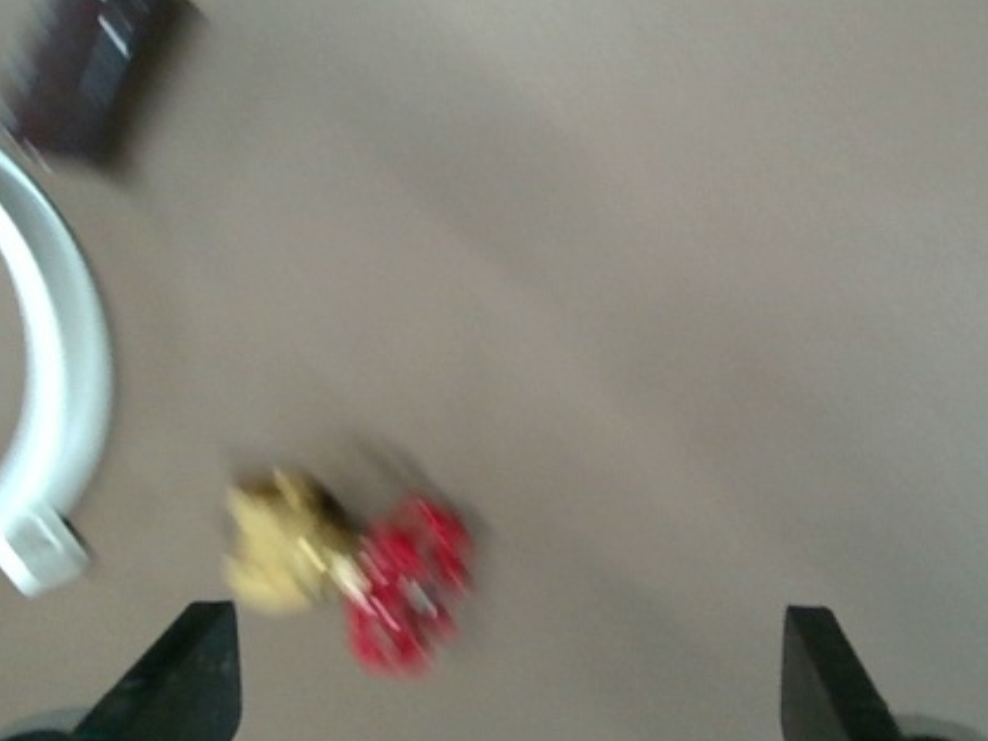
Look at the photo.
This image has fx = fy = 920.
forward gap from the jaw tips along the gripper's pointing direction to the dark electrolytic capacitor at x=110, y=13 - 109 mm
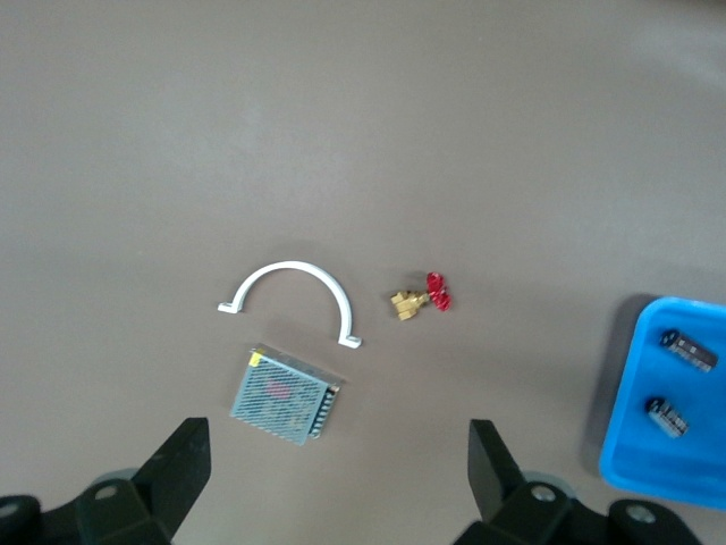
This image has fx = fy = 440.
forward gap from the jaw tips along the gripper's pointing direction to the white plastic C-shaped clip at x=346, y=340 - 424 mm
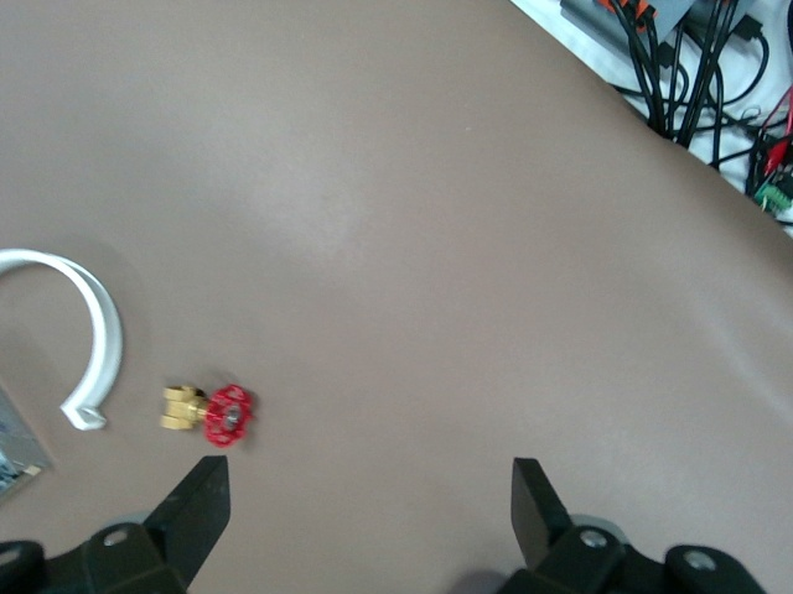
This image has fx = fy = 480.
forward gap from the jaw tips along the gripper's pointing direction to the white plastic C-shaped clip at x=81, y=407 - 247 mm
